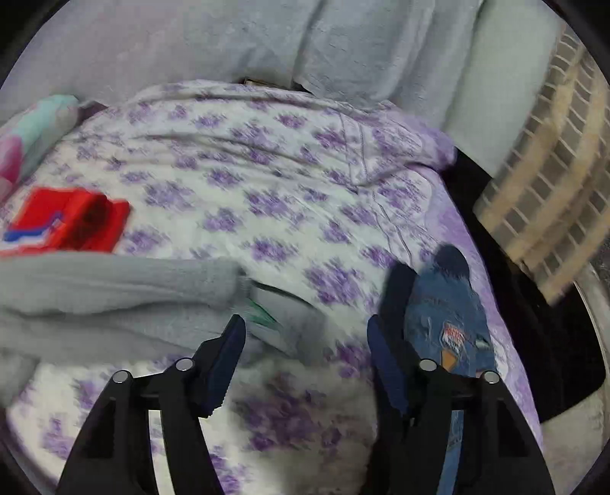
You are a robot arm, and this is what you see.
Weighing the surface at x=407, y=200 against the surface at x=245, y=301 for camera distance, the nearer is the surface at x=245, y=301.
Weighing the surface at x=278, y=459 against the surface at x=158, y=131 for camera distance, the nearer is the surface at x=278, y=459.
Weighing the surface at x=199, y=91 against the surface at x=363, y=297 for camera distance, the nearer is the surface at x=363, y=297.
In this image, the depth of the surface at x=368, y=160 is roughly 42 cm.
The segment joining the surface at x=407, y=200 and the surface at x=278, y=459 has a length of 47 cm.
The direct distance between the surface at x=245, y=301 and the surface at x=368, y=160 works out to 36 cm.
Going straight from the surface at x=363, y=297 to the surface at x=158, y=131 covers 44 cm.
